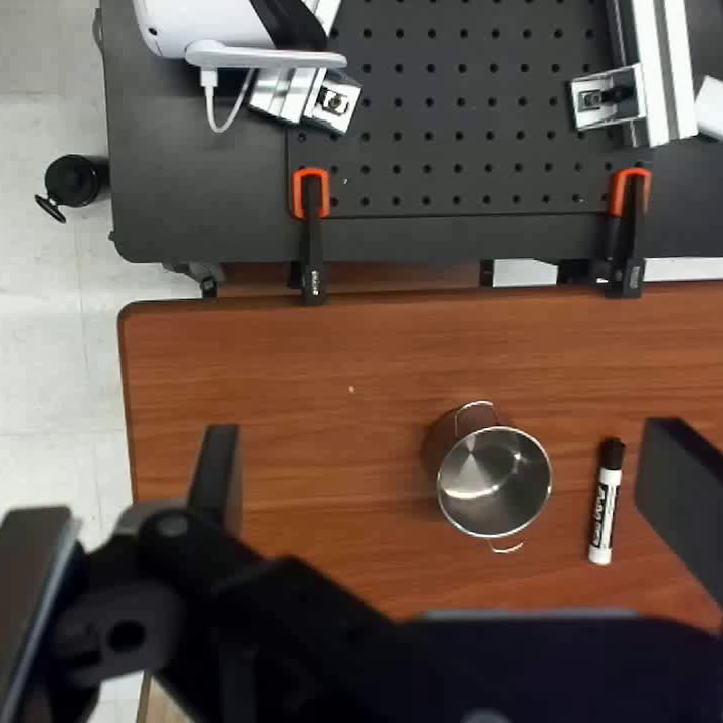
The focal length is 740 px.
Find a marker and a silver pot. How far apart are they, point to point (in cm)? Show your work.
Marker: at (612, 450), depth: about 68.3 cm
Silver pot: at (487, 460), depth: about 66.6 cm
Gap in the image plane: about 12.0 cm
Depth gap = 68.3 - 66.6 = 1.7 cm
Distance = sqrt(gap in the image plane^2 + depth gap^2) = sqrt(12.0^2 + 1.7^2) = 12.1 cm
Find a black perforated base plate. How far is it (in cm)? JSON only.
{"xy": [460, 147], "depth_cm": 60.7}
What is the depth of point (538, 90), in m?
0.603
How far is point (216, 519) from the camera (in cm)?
12.3
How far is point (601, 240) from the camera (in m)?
0.646
